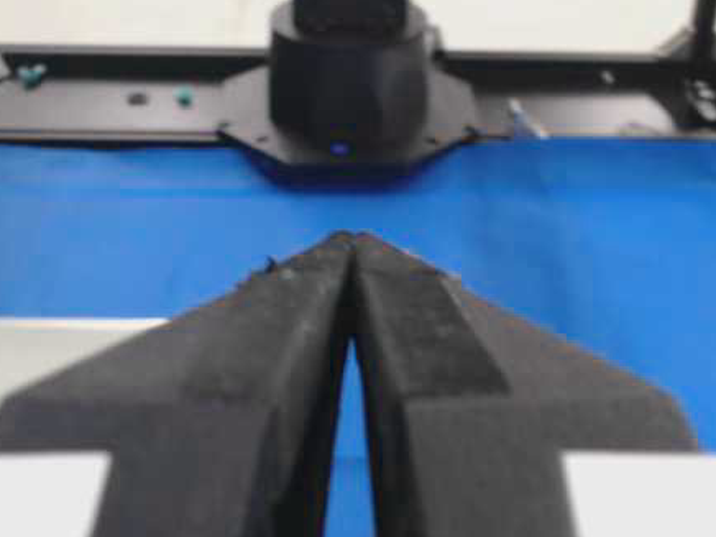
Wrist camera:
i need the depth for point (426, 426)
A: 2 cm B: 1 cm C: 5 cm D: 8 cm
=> D
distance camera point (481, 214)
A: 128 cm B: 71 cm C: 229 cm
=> B
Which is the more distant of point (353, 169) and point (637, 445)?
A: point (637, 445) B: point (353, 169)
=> B
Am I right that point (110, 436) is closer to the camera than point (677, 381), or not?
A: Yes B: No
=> A
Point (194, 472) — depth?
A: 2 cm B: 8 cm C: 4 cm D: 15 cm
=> B
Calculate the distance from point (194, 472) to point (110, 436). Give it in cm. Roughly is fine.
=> 1 cm
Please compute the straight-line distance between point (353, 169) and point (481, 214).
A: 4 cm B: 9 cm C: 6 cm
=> B
